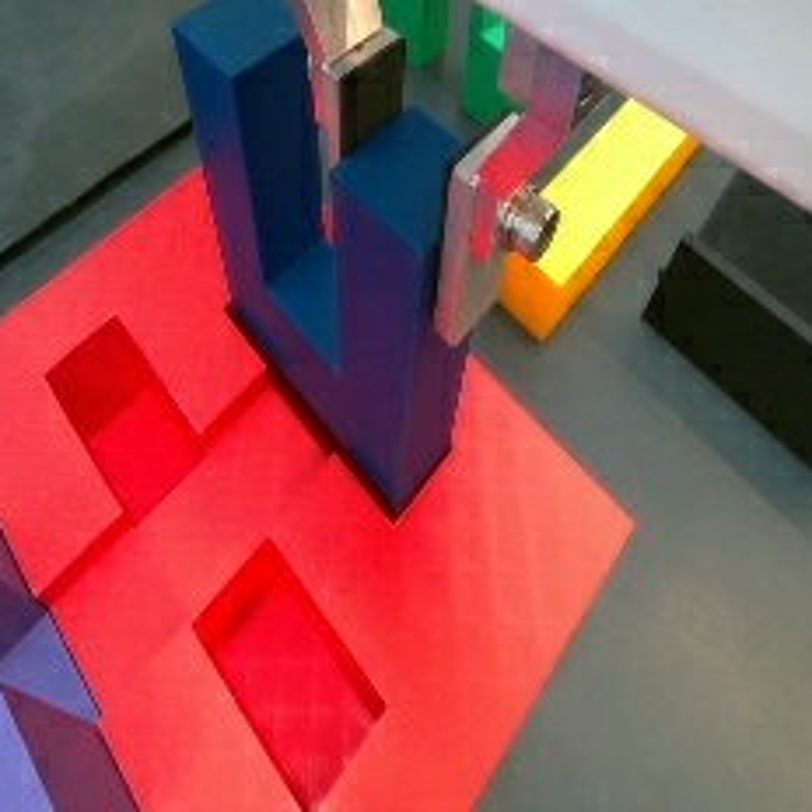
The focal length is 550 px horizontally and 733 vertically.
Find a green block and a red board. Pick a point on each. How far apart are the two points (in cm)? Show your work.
Green block: at (414, 5), depth: about 37.5 cm
Red board: at (232, 600), depth: about 21.0 cm
Gap in the image plane: about 26.7 cm
Depth gap = 37.5 - 21.0 = 16.5 cm
Straight-line distance = sqrt(gap in the image plane^2 + depth gap^2) = sqrt(26.7^2 + 16.5^2) = 31.4 cm
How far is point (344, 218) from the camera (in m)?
0.143
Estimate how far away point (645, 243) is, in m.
0.333
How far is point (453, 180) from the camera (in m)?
0.114
